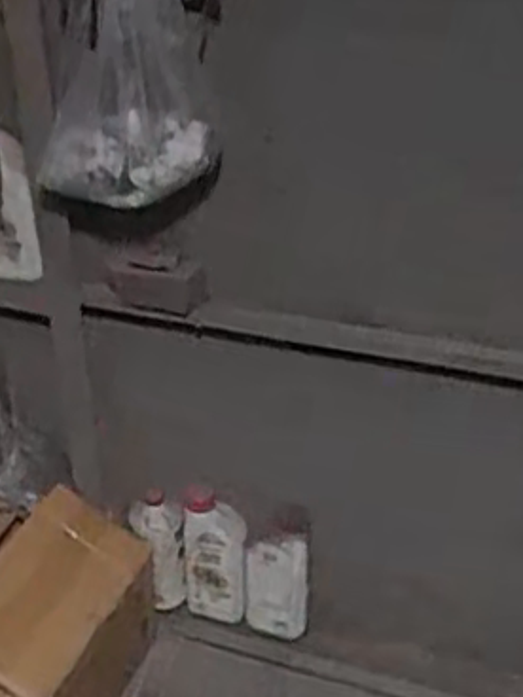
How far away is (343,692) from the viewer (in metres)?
1.615

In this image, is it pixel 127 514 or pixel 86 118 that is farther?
pixel 127 514

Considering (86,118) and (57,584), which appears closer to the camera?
(86,118)

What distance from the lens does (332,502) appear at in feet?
5.252

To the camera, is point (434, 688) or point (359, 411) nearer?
point (359, 411)

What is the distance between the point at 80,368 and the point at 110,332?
9.6 centimetres

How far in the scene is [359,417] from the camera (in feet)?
4.854

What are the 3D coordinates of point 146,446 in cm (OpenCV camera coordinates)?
(-17.7, 15.1, 164.9)

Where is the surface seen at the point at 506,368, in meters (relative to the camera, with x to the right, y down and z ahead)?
(0.291, 0.025, 1.311)

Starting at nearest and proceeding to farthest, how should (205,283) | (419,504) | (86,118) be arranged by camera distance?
(86,118) < (205,283) < (419,504)

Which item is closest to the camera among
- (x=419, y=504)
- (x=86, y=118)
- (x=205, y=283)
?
(x=86, y=118)

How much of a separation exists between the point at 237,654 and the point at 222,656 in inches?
1.02

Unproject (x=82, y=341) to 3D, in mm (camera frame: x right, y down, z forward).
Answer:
(-261, -10, 1552)

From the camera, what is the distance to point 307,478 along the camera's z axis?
1587mm

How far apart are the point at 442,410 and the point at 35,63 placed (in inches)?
26.42

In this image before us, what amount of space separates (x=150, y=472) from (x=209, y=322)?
0.334 metres

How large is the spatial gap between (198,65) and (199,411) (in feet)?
1.779

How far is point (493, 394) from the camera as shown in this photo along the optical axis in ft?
4.435

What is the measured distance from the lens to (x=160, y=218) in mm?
1319

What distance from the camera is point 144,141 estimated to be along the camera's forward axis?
1.211 metres

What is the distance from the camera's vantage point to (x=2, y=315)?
1545mm

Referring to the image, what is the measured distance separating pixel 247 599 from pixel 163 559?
0.474 ft

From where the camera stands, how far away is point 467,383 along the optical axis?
1352 millimetres
